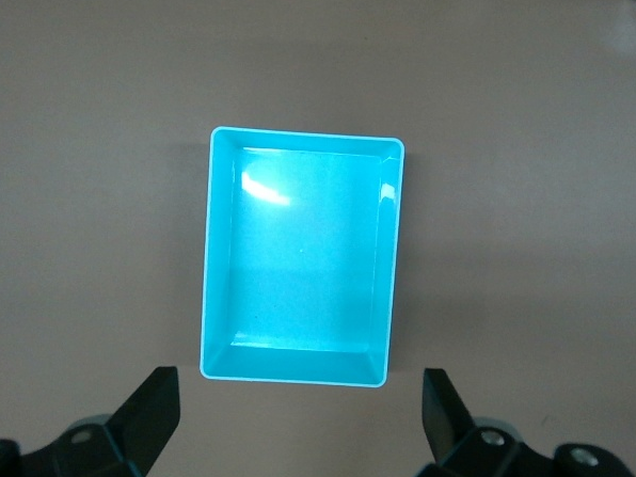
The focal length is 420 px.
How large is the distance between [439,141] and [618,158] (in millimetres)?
282

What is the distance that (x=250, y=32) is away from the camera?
600 mm

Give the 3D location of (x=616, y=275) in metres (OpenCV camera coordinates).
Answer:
(0.468, 0.059, 0.633)

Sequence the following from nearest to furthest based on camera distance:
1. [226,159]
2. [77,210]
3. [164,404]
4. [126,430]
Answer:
[126,430] → [164,404] → [226,159] → [77,210]

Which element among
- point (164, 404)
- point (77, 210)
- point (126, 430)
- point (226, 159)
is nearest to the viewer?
point (126, 430)

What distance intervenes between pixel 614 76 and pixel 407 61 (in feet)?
1.045

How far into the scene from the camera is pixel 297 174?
2.017 feet

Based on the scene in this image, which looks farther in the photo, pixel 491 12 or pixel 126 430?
pixel 491 12

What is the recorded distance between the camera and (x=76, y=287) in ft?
2.038

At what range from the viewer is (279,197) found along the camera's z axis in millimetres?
617

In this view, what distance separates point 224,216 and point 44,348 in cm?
34.6

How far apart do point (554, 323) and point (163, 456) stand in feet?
2.104

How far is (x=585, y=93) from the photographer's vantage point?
0.613 meters

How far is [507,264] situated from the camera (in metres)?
0.629

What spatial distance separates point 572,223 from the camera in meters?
0.626

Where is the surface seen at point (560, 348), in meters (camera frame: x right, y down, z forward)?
(0.383, 0.173, 0.639)

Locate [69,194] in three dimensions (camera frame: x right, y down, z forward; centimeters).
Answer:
(-36.5, -6.5, 61.2)

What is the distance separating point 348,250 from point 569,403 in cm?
43.2

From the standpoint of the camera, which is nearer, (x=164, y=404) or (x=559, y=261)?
(x=164, y=404)

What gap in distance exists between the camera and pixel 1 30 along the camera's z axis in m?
0.595

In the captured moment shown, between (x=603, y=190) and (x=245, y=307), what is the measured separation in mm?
578

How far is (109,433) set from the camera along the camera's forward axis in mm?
116
